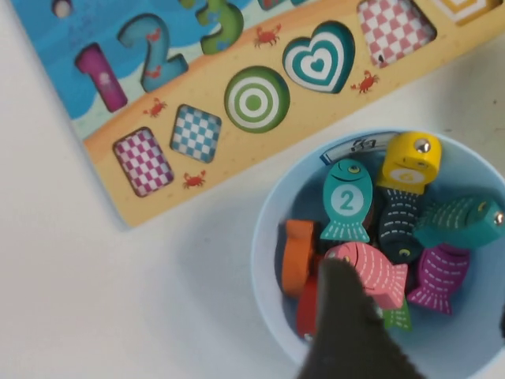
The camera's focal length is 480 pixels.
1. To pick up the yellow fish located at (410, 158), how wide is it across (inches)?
0.9 in
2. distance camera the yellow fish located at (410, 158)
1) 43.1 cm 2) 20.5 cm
2) 20.5 cm
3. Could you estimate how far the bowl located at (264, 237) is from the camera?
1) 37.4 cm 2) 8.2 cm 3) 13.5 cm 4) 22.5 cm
4) 22.5 cm
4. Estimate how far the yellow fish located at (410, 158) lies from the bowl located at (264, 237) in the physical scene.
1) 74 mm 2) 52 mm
1) 74 mm
